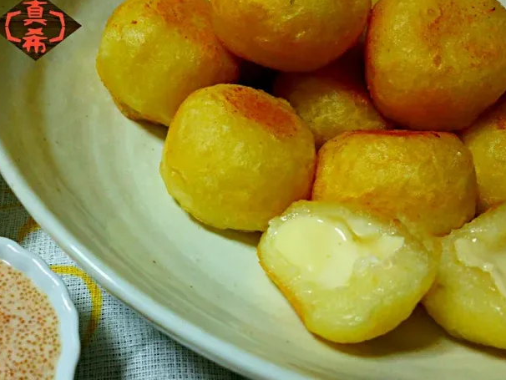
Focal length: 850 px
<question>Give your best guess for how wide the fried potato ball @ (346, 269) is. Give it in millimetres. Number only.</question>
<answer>39</answer>
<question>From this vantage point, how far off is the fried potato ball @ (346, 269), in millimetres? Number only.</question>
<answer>188</answer>
